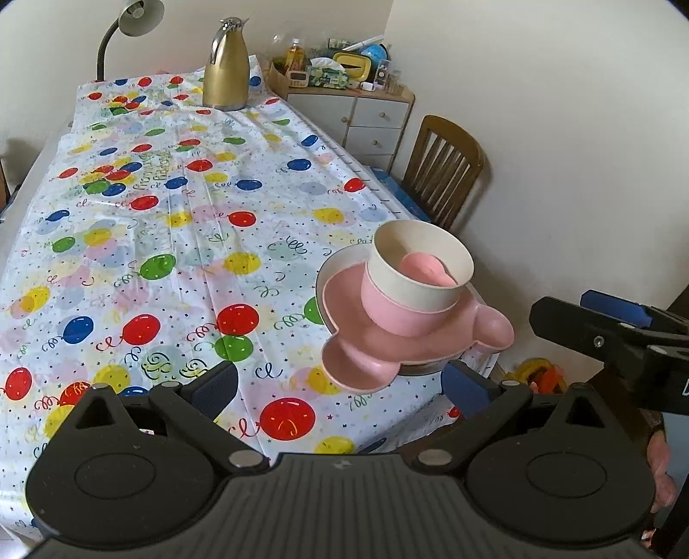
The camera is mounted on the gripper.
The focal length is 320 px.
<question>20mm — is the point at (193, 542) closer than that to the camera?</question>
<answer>no</answer>
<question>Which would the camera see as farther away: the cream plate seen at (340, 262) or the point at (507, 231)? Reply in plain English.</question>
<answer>The point at (507, 231), by depth.</answer>
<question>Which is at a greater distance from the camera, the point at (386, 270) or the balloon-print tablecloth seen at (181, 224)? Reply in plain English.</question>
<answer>The balloon-print tablecloth seen at (181, 224) sits farther back.</answer>
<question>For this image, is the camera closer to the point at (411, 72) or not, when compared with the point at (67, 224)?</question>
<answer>no</answer>
